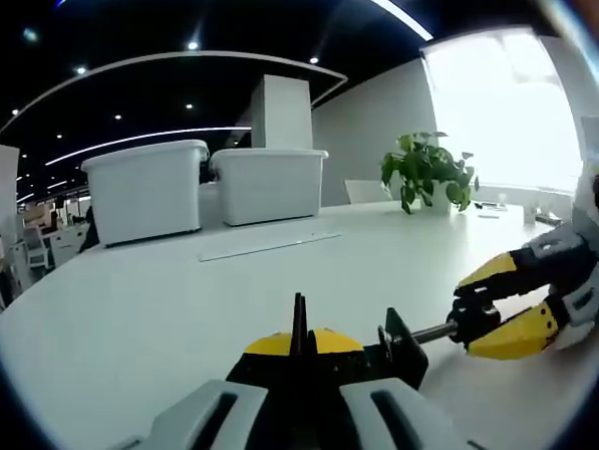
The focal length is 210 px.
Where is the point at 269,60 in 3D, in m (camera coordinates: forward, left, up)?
(2.266, 0.428, 2.284)

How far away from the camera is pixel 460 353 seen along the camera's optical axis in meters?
0.088

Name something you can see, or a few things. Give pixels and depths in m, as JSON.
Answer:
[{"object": "black fixture", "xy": [404, 351], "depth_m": 0.074}, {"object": "plant", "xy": [427, 170], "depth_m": 0.641}]

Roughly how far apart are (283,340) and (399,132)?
2996 mm

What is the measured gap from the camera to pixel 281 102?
2746 millimetres

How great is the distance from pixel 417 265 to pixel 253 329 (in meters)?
0.217

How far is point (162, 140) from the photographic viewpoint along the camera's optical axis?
3.797 m

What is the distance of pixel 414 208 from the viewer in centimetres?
87.0

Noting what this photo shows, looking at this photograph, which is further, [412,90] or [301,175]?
[412,90]

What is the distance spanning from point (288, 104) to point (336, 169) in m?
1.503

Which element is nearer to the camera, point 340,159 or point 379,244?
point 379,244

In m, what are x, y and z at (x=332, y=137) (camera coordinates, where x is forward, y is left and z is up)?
(3.737, -0.621, 1.666)

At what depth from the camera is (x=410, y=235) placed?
0.404 m

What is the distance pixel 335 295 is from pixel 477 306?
0.451 ft

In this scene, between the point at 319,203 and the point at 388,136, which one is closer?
the point at 319,203

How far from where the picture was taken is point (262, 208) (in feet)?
2.275

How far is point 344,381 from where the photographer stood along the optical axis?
0.181 feet

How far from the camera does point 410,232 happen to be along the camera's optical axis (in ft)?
1.422
